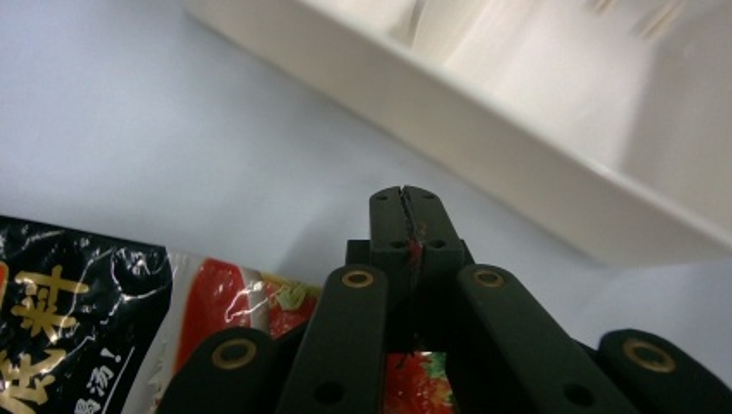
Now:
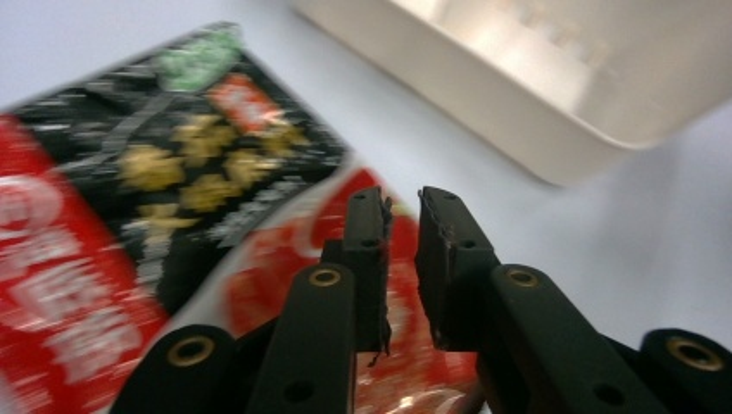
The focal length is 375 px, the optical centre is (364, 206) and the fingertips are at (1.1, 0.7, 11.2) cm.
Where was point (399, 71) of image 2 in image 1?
[360, 109]
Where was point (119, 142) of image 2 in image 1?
out of view
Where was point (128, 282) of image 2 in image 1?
out of view
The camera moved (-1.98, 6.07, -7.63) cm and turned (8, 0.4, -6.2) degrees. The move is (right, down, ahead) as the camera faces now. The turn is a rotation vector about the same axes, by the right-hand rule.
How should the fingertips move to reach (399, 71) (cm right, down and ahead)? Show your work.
In image 1: (360, 109)
Lens distortion: small
Corrected for the turn = (360, 109) rotated by (-8, -0.4, 6.2) degrees = (365, 163)
Parallax in y = 163 - 71 = 92 px
Pixels from centre = 163 - 206 = -43 px
Depth = (focal length * move down - pixels from centre * move ahead) / parallax = (375 * 6.07 - (-43) * (-7.63)) / 92 = (2276.25 - 328.09) / 92 = 1948.16 / 92 = 21.2 cm
Right of the camera = (x - centre x) * depth / focal length = (399 - 364) * 21.2 / 375 = 2.0 cm
Down from the camera = (y - centre y) * depth / focal length = (71 - 206) * 21.2 / 375 = -7.6 cm
From the fingertips = (right, down, depth) - fingertips = (2.0, -7.6, 21.2) - (1.1, 0.7, 11.2) = (0.9, -8.3, 10.0) cm
Between the fingers? no
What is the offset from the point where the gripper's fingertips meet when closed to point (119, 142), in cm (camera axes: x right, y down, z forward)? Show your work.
In image 1: out of view, so can't triangulate
Depth by eye ≈ 15.1 cm
Right of the camera = (x - centre x) * depth / focal length = (119 - 364) * 15.1 / 375 = -9.9 cm
Down from the camera = (y - centre y) * depth / focal length = (142 - 206) * 15.1 / 375 = -2.6 cm
From the fingertips = (right, down, depth) - fingertips = (-9.9, -2.6, 15.1) - (1.1, 0.7, 11.2) = (-11.0, -3.3, 3.9) cm
Between the fingers? no
